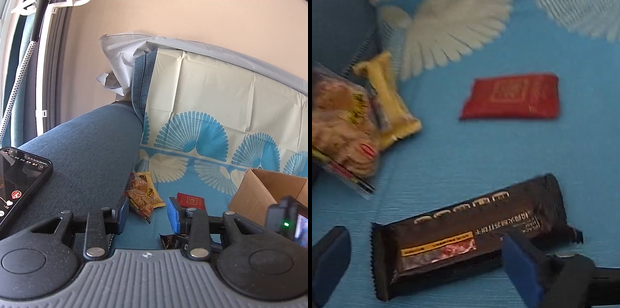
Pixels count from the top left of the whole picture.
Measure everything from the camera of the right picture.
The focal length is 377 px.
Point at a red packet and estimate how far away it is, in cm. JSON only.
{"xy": [511, 97], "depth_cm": 30.1}
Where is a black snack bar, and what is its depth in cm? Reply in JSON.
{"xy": [470, 238], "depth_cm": 20.2}
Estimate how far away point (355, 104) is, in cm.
29.8
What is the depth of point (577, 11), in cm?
38.5
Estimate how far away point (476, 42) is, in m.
0.40
